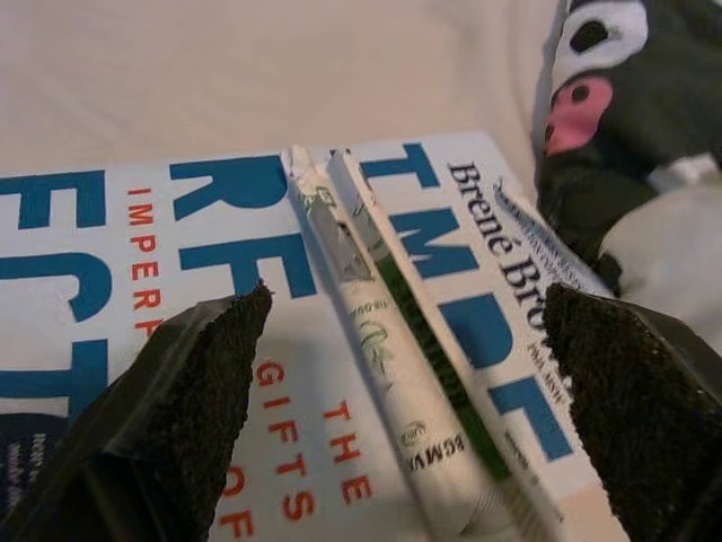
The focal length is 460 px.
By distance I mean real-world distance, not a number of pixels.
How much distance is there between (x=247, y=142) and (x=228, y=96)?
0.97 inches

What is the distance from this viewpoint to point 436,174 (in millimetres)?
190

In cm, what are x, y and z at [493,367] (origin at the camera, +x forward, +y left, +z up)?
(15.2, -4.4, -3.3)

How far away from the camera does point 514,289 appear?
17.0cm

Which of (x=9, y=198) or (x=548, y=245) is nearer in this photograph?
(x=9, y=198)

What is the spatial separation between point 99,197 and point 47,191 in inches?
0.63

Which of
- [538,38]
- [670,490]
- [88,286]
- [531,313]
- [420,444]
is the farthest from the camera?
[538,38]

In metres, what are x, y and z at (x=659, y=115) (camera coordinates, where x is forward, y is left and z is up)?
(0.179, -0.118, 0.060)

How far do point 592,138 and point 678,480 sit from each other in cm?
16.5

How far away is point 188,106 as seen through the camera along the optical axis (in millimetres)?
174

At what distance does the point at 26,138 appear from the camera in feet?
0.497

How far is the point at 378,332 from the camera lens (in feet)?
0.422

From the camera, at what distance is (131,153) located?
0.158 meters

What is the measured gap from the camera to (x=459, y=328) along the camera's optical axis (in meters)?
0.157

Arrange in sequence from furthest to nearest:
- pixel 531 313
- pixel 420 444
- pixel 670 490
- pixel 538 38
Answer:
1. pixel 538 38
2. pixel 531 313
3. pixel 420 444
4. pixel 670 490

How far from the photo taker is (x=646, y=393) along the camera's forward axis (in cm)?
6.9

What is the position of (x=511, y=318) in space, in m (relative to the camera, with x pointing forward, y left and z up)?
(0.164, -0.054, -0.019)

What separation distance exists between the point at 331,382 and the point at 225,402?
0.183 feet

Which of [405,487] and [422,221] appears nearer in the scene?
[405,487]

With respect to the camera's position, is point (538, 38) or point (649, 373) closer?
point (649, 373)

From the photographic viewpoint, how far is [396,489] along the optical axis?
124 mm

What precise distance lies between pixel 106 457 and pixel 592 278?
162 millimetres
